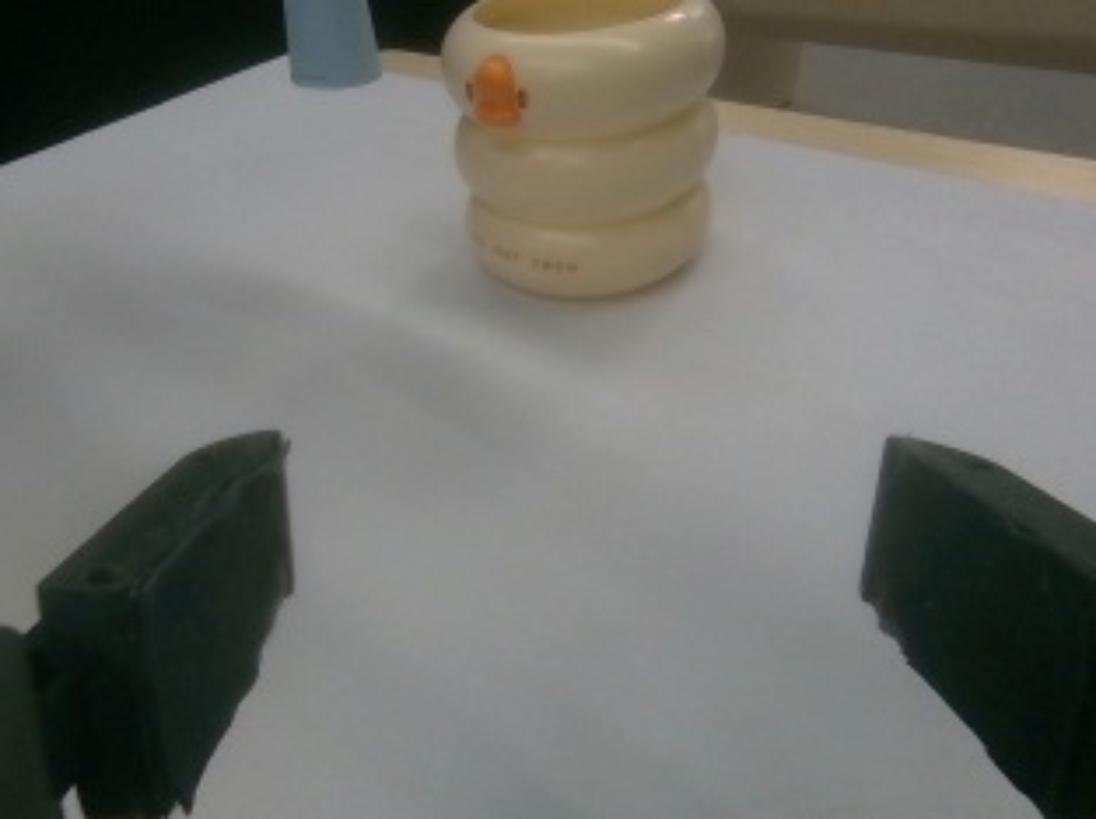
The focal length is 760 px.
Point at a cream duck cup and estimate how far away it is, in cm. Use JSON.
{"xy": [583, 141], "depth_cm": 26.7}
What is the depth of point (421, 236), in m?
0.366
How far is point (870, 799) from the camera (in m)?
0.160
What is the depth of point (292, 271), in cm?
35.3
